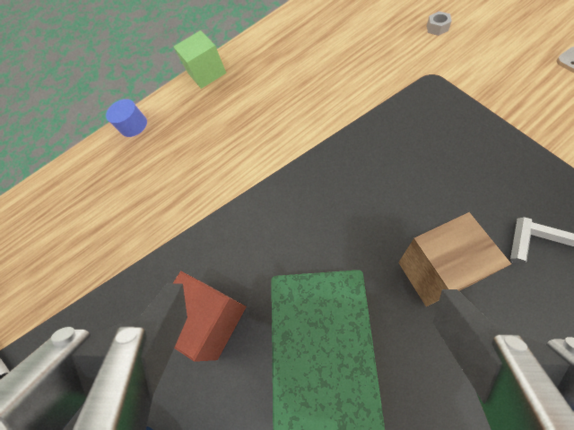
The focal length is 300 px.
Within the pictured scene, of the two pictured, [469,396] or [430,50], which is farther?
[430,50]

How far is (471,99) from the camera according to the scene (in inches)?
10.16

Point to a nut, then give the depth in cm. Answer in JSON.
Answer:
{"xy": [439, 23], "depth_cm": 29.1}

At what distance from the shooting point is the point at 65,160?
31.0cm

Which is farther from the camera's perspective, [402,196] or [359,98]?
[359,98]

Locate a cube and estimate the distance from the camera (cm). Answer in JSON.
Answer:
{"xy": [206, 320], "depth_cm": 17.7}

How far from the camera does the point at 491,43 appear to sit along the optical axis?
28.4cm

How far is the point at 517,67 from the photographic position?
268mm

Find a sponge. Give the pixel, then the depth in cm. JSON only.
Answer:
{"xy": [323, 354], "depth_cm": 16.8}

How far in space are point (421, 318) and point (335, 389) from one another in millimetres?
74

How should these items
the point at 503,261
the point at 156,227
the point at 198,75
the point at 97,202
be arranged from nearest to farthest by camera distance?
the point at 503,261
the point at 156,227
the point at 97,202
the point at 198,75

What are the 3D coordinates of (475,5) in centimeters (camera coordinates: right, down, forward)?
(19.2, -21.3, 30.8)

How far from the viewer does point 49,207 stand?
0.943 feet

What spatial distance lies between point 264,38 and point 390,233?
26.4 cm

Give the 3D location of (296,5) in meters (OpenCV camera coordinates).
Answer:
(0.011, -0.246, 0.355)

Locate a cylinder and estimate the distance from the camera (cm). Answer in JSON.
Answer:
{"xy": [126, 117], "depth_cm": 29.0}

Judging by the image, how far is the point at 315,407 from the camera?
0.159 meters

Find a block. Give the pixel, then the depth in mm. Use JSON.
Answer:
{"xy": [451, 258], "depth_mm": 159}

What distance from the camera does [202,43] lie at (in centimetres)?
30.1

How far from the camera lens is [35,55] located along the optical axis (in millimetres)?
2121

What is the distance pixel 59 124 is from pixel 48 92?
0.338 m

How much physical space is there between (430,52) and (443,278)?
240mm
